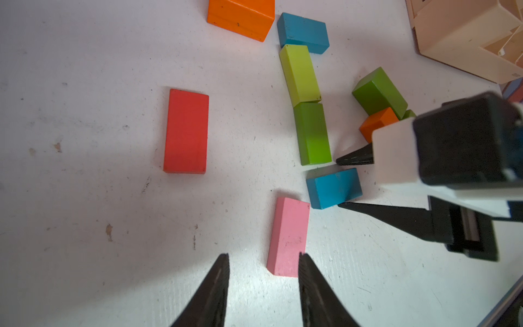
the red block at pixel column 187, row 130 forward distance from tips along the tool axis (centimeters) = 7
sideways alignment to the red block at pixel column 187, row 130 (centimeters; use signs: + is right) = -6
Gripper-view vertical move to the red block at pixel column 187, row 130 = up
